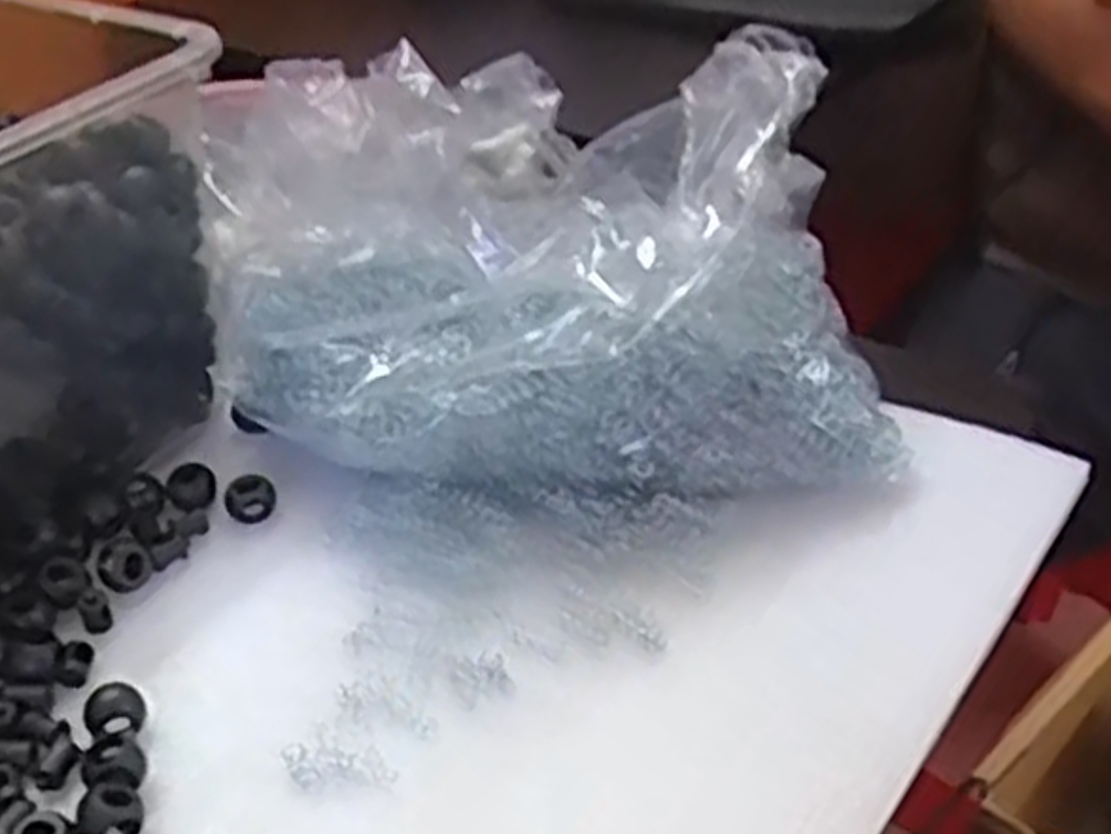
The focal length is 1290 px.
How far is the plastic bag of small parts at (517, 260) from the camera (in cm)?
44.6
